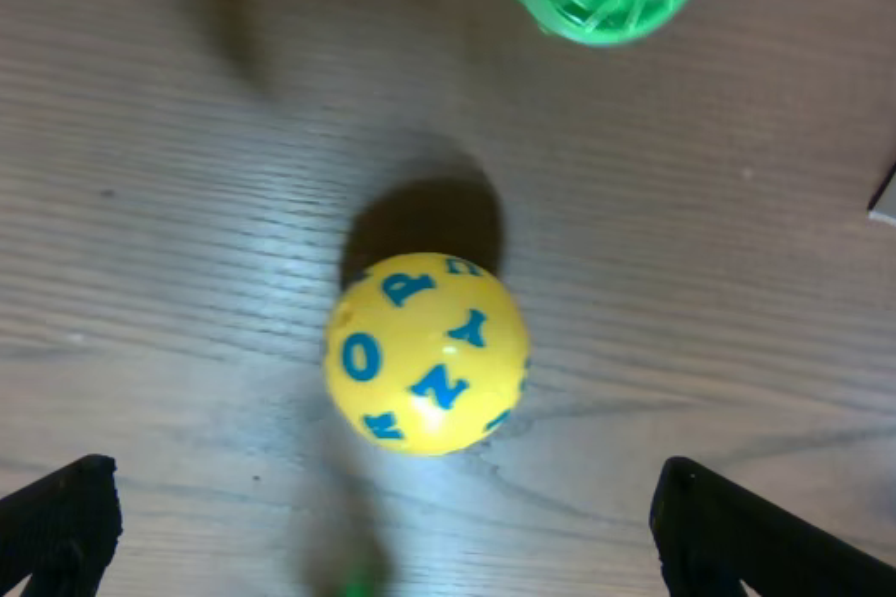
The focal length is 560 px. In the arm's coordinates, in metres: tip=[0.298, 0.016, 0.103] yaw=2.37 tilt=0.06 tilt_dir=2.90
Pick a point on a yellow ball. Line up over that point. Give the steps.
Yellow ball: pixel (425, 335)
Spot straight below the gripper: (363, 304)
Gap right in the image ≈ 0.017 m
Gap up in the image ≈ -0.003 m
Image right, in the arm's axes = (cos(yaw), sin(yaw)) = (cos(2.37), sin(2.37)) = (-0.717, 0.697)
Image up, in the arm's axes = (-sin(yaw), cos(yaw)) = (-0.697, -0.717)
Move = gap right × image right + gap up × image up = 0.017 × (-0.717, 0.697) + (-0.003) × (-0.697, -0.717) = (-0.010, 0.014) m
Target = tip + move = (0.298, 0.016) + (-0.010, 0.014) = (0.288, 0.030) m
Distance to move = √((-0.010)² + 0.014²) = 0.017 m
Lined up to begin with (within 0.02 m)? 0.017 < 0.02, so yes
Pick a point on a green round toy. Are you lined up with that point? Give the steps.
Green round toy: pixel (603, 14)
Spot straight below the gripper: (363, 304)
Gap right in the image ≈ 0.065 m
Gap up in the image ≈ 0.078 m
Image right, in the arm's axes = (cos(yaw), sin(yaw)) = (cos(2.37), sin(2.37)) = (-0.717, 0.697)
Image up, in the arm's axes = (-sin(yaw), cos(yaw)) = (-0.697, -0.717)
Move = gap right × image right + gap up × image up = 0.065 × (-0.717, 0.697) + 0.078 × (-0.697, -0.717) = (-0.101, -0.011) m
Target = tip + move = (0.298, 0.016) + (-0.101, -0.011) = (0.197, 0.005) m
Distance to move = √((-0.101)² + (-0.011)²) = 0.102 m
Lined up (within 0.02 m)? 0.102 ≥ 0.02, so no
